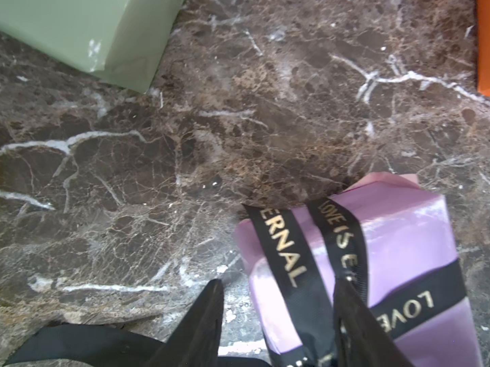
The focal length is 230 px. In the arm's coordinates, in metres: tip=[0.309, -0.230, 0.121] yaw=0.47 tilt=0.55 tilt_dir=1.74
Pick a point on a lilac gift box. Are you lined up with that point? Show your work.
Lilac gift box: at (400, 213)
Spot straight below the gripper: (267, 264)
Offset right in the image ≈ 0.082 m
Offset up in the image ≈ 0.023 m
Image right, in the arm's axes = (cos(yaw), sin(yaw)) = (cos(0.47), sin(0.47)) = (0.892, 0.453)
Image up, in the arm's axes = (-sin(yaw), cos(yaw)) = (-0.453, 0.892)
Move = offset right × image right + offset up × image up = 0.082 × (0.892, 0.453) + 0.023 × (-0.453, 0.892) = (0.063, 0.058) m
Target = tip + move = (0.309, -0.230) + (0.063, 0.058) = (0.372, -0.172) m
Distance to move = √(0.063² + 0.058²) = 0.086 m
Lined up (within 0.02 m)? 0.086 ≥ 0.02, so no
